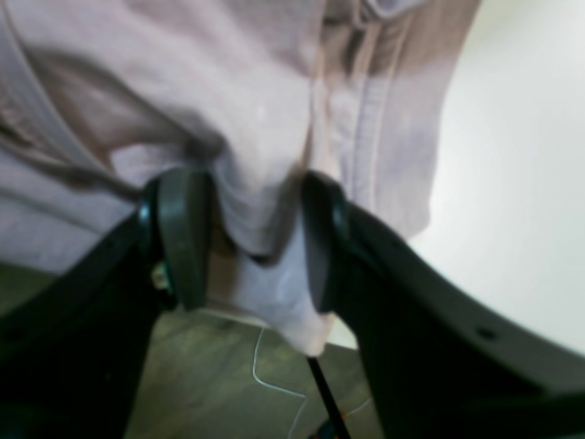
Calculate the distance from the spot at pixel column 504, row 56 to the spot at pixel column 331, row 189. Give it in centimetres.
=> roughly 8.3 cm
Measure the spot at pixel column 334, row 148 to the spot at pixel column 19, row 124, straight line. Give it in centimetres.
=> roughly 9.6 cm
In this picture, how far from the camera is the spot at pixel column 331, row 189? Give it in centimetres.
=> roughly 8.8 cm
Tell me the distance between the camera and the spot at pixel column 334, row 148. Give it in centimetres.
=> roughly 11.2 cm
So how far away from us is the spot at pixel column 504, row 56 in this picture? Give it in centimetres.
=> roughly 12.0 cm
